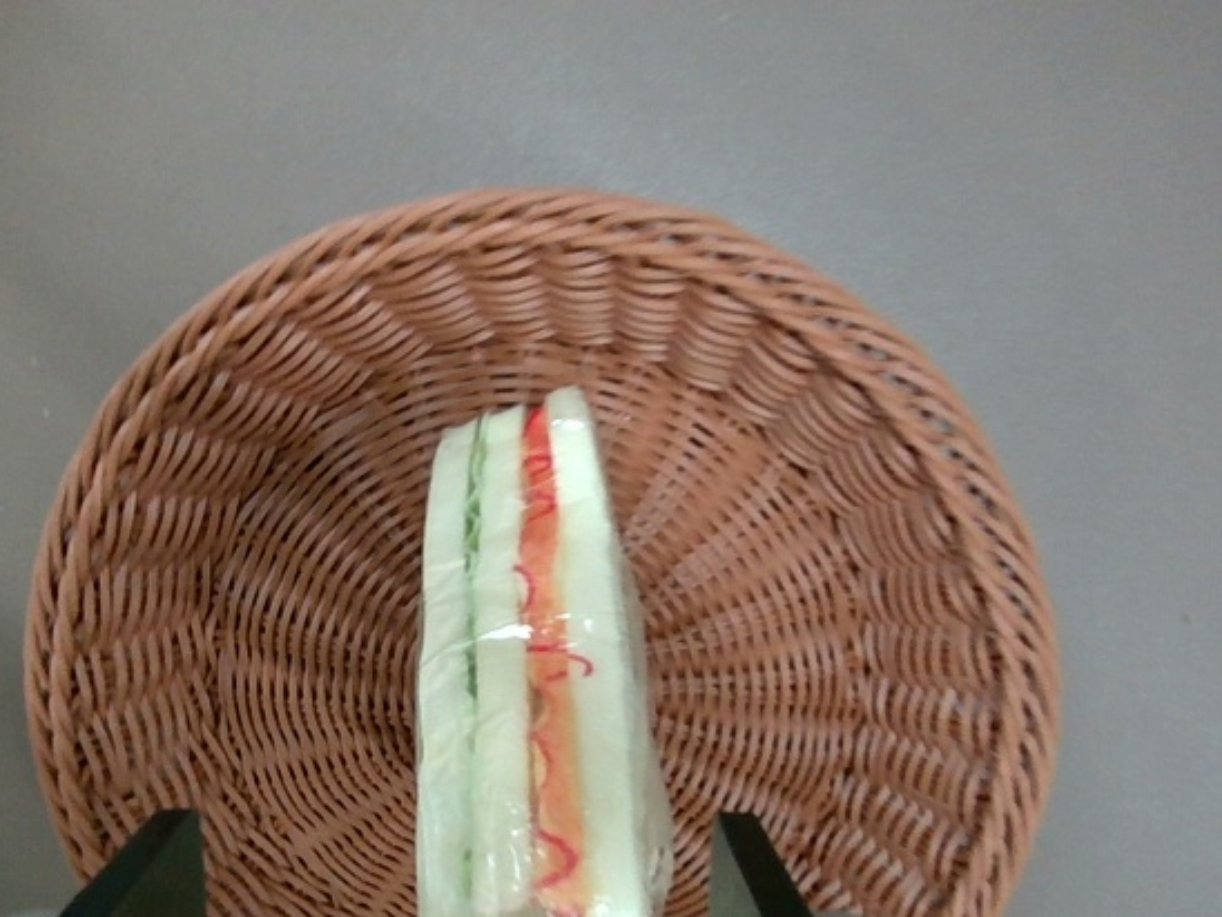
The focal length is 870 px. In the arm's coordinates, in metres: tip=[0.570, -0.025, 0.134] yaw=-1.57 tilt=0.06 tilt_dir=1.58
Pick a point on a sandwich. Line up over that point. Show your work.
Sandwich: at (534, 715)
Going straight down, the gripper lands at: (479, 765)
Gap right in the image ≈ 0.012 m
Gap up in the image ≈ 0.009 m
Image right, in the arm's axes = (cos(yaw), sin(yaw)) = (cos(-1.57), sin(-1.57)) = (0.001, -1.000)
Image up, in the arm's axes = (-sin(yaw), cos(yaw)) = (1.000, 0.001)
Move = gap right × image right + gap up × image up = 0.012 × (0.001, -1.000) + 0.009 × (1.000, 0.001) = (0.009, -0.012) m
New position = tip + move = (0.570, -0.025) + (0.009, -0.012) = (0.579, -0.037) m
Distance to move = √(0.009² + (-0.012)²) = 0.015 m
Lined up before moving (within 0.02 m)? 0.015 < 0.02, so yes
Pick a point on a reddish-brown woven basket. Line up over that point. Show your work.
Reddish-brown woven basket: at (255, 402)
Going straight down, the gripper lands at: (479, 765)
Gap right in the image ≈ -0.073 m
Gap up in the image ≈ 0.079 m
Image right, in the arm's axes = (cos(yaw), sin(yaw)) = (cos(-1.57), sin(-1.57)) = (0.001, -1.000)
Image up, in the arm's axes = (-sin(yaw), cos(yaw)) = (1.000, 0.001)
Move = gap right × image right + gap up × image up = -0.073 × (0.001, -1.000) + 0.079 × (1.000, 0.001) = (0.079, 0.073) m
New position = tip + move = (0.570, -0.025) + (0.079, 0.073) = (0.649, 0.048) m
Distance to move = √(0.079² + 0.073²) = 0.108 m
Lined up before moving (within 0.02 m)? 0.108 ≥ 0.02, so no
